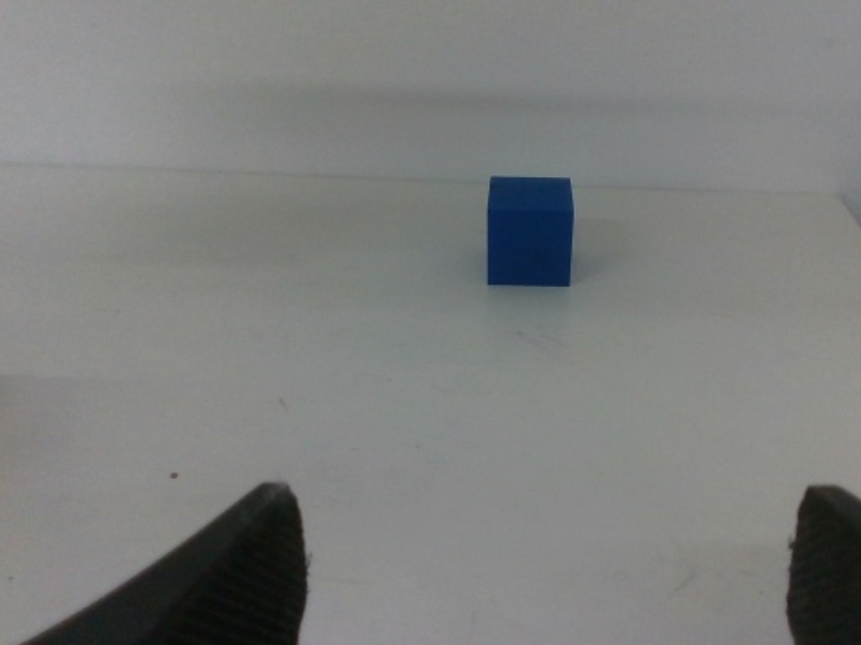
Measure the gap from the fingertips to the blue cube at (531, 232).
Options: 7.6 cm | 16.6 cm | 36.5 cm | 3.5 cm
36.5 cm
